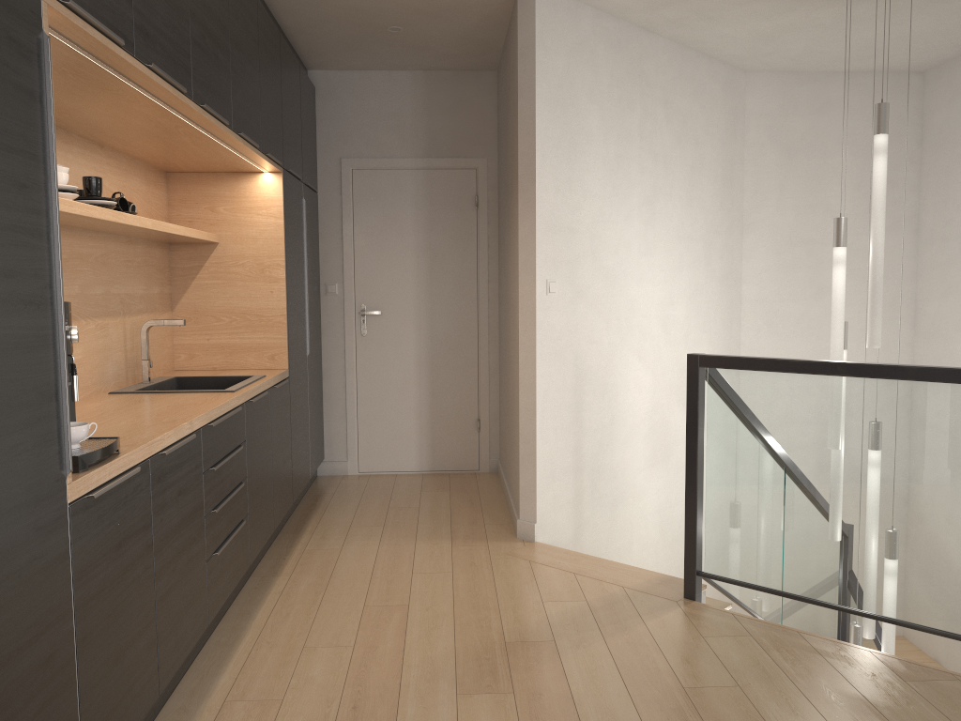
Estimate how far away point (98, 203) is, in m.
3.010
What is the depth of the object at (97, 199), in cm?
301.9
